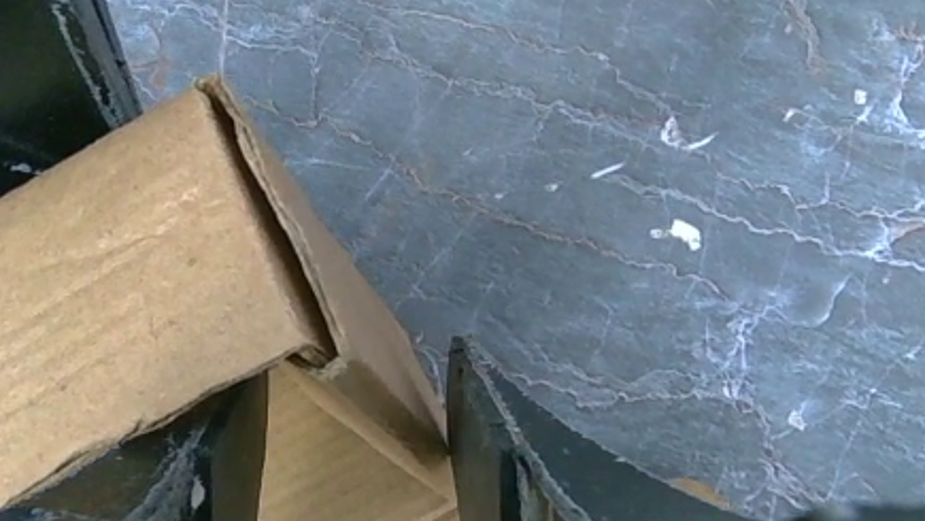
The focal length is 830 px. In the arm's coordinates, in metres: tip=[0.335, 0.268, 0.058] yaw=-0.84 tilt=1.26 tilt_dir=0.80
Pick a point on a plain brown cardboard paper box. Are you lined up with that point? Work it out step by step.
Plain brown cardboard paper box: at (164, 266)
Spot straight below the gripper: (353, 364)
Gap right in the picture: about -0.014 m
Gap up in the picture: about 0.001 m
Picture right, in the arm's axes = (cos(yaw), sin(yaw)) = (cos(-0.84), sin(-0.84)) = (0.667, -0.745)
Picture up, in the arm's axes = (-sin(yaw), cos(yaw)) = (0.745, 0.667)
Move = gap right * picture right + gap up * picture up = -0.014 * (0.667, -0.745) + 0.001 * (0.745, 0.667) = (-0.009, 0.011) m
Target = tip + move = (0.335, 0.268) + (-0.009, 0.011) = (0.326, 0.279) m
Length of the move = sqrt((-0.009)^2 + 0.011^2) = 0.014 m
Lined up (within 0.02 m)? 0.014 < 0.02, so yes
